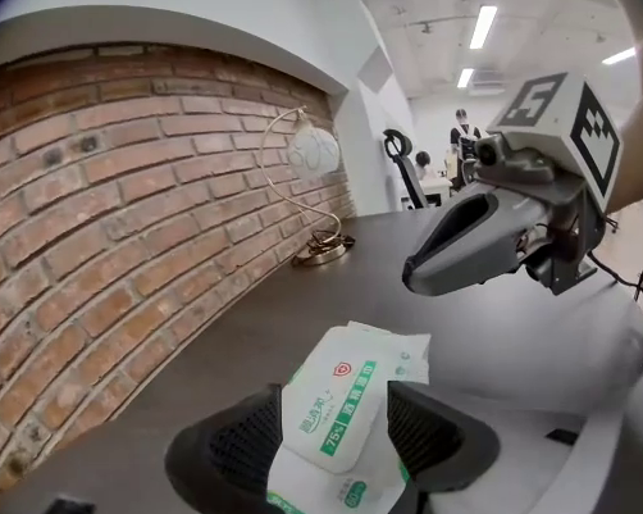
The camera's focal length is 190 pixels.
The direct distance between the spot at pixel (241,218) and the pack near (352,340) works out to 18 inches.
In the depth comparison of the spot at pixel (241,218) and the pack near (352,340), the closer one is the pack near (352,340).
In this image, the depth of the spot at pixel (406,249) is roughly 18 inches.
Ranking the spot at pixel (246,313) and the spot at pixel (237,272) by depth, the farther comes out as the spot at pixel (237,272).
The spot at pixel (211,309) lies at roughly 16 inches from the camera.
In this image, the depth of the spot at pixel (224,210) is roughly 19 inches.
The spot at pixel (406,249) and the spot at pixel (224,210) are 18 inches apart.
